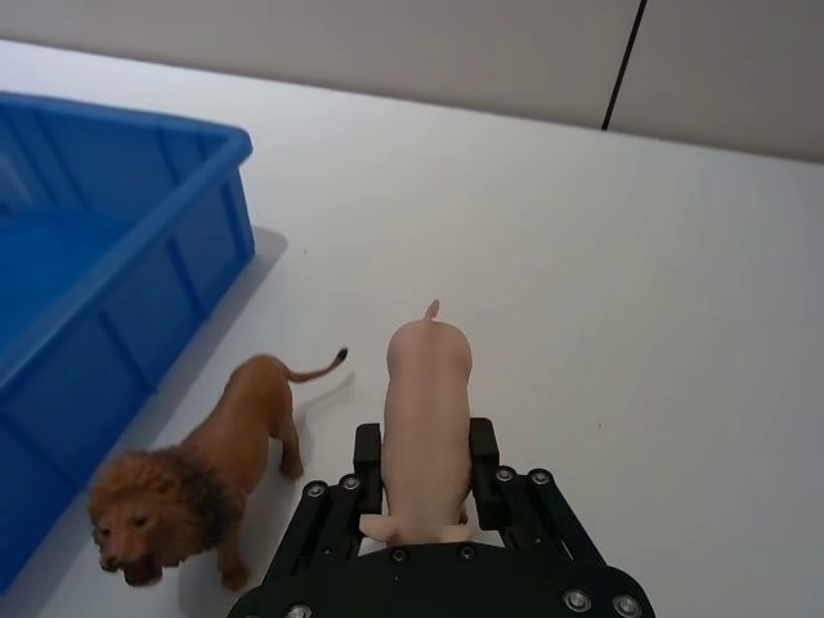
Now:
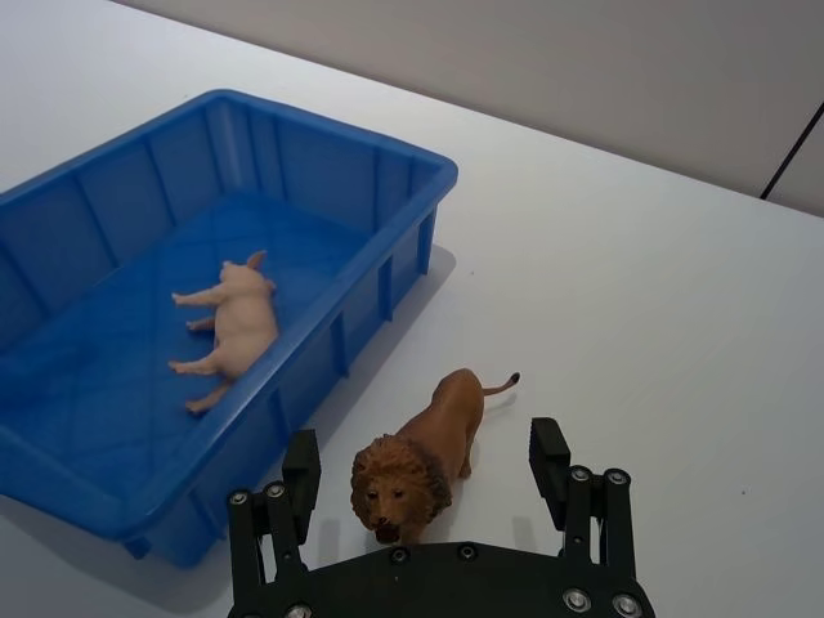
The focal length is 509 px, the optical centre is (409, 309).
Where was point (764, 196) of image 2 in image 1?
[605, 126]
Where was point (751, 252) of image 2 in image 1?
[594, 181]
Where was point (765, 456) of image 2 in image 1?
[618, 380]
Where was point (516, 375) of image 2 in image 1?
[344, 351]
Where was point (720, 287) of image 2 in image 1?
[566, 220]
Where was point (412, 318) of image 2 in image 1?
[237, 312]
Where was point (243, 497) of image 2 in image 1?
on the gripper
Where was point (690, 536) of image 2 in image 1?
hidden
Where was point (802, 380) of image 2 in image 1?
[650, 296]
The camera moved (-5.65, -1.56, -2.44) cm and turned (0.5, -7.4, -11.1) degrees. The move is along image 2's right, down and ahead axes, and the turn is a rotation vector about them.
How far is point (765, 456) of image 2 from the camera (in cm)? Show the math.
Same point in image 1: (618, 380)
Lens distortion: small
Corrected for the turn = (618, 380) rotated by (-0.5, 7.4, 11.1) degrees = (680, 437)
Shift in x = 680 − 765 = -85 px
Pixels from centre = 680 − 409 = 271 px
Depth = (focal length × move right − pixels from centre × move ahead) / shift = (509 × (-5.65) − 271 × (-2.44)) / (-85) = (-2875.85 − (-661.24)) / (-85) = -2214.61 / (-85) = 26.1 cm
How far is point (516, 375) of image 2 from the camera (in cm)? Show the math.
Same point in image 1: (344, 351)
Lens distortion: small
Corrected for the turn = (344, 351) rotated by (-0.5, 7.4, 11.1) degrees = (402, 348)
Shift in x = 402 − 516 = -114 px
Pixels from centre = 402 − 409 = -7 px
Depth = (focal length × move right − pixels from centre × move ahead) / shift = (509 × (-5.65) − (-7) × (-2.44)) / (-114) = (-2875.85 − 17.08) / (-114) = -2892.93 / (-114) = 25.4 cm
